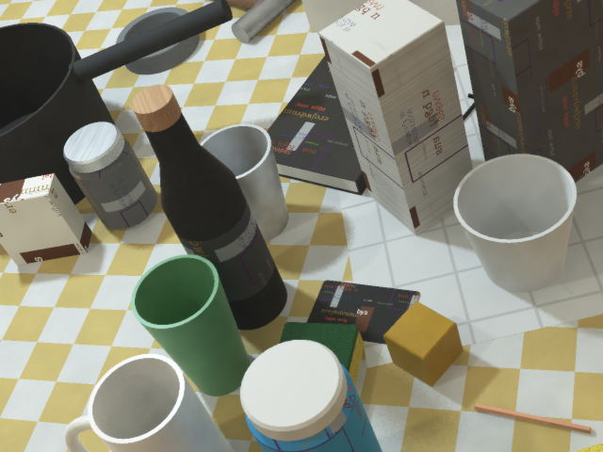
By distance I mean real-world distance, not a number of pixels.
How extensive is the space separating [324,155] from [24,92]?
395 millimetres

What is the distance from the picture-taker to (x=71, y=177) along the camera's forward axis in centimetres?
93.5

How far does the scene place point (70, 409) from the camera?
0.777 m

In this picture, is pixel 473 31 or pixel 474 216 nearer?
pixel 473 31

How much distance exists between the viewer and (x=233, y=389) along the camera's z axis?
742mm

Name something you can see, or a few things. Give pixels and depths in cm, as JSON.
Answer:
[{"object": "box", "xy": [40, 221], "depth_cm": 86.7}, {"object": "jar", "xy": [304, 402], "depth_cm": 54.0}]

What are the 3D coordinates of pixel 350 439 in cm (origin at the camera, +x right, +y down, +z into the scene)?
(2.9, 12.8, 55.9)

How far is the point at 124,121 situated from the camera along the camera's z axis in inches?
40.40

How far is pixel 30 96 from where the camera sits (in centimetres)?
106.6

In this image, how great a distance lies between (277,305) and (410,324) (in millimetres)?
132

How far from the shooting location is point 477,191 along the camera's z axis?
735mm

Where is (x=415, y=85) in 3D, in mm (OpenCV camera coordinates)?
(86, -106, 704)

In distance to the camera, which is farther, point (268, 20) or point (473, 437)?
point (268, 20)

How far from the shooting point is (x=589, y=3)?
678 mm

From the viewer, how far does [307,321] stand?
77.0 centimetres

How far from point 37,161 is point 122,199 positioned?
0.099 metres

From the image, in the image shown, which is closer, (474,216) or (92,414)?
(92,414)

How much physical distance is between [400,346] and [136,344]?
0.248m
